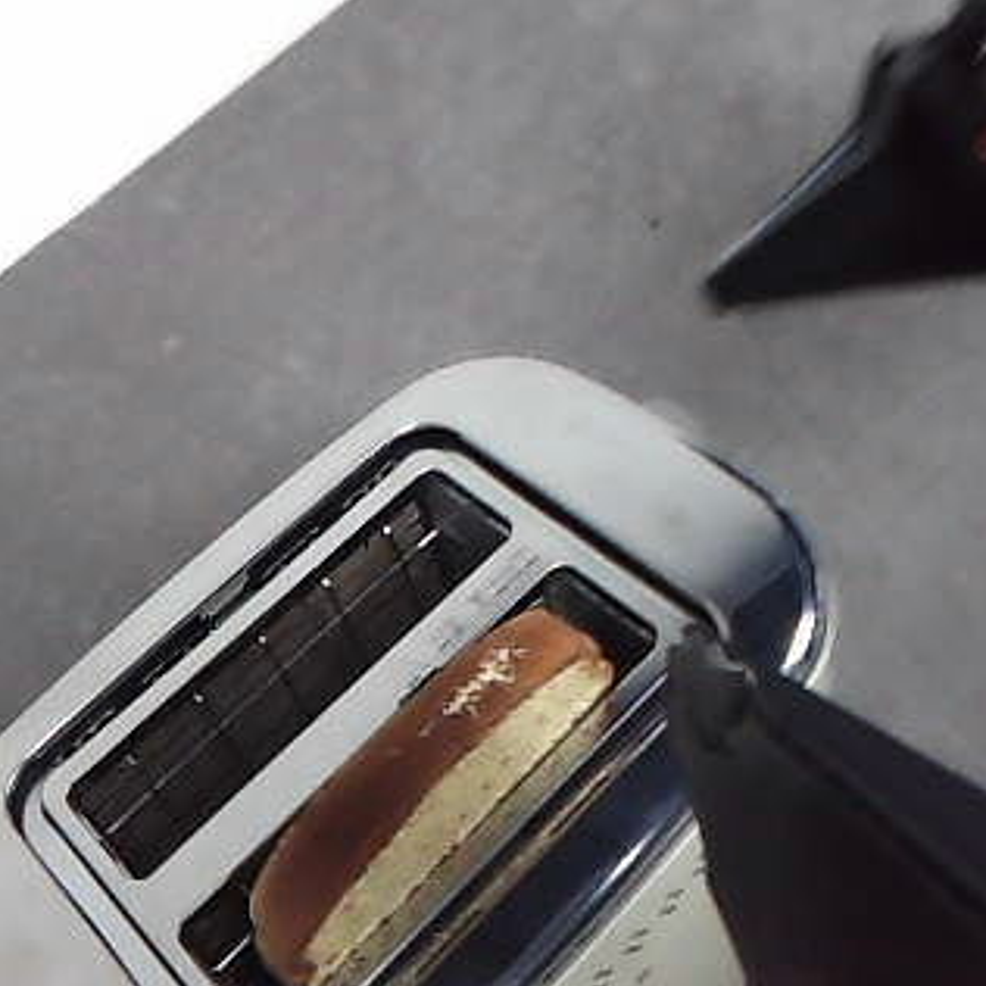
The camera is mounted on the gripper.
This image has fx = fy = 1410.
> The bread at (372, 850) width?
My estimate is 1.3 in.
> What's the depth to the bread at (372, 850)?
12.2 in.
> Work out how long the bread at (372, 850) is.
4.2 in, roughly.
